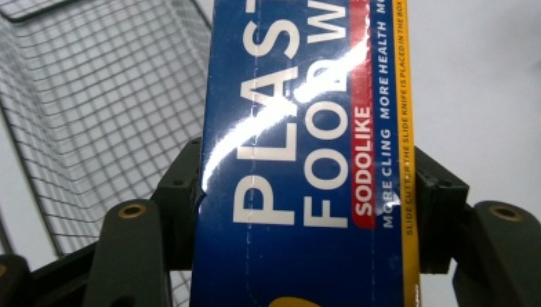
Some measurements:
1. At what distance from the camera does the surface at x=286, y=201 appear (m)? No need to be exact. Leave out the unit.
0.07
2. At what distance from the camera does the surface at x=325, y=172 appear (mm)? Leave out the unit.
72
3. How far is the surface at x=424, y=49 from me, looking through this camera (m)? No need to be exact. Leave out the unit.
0.32
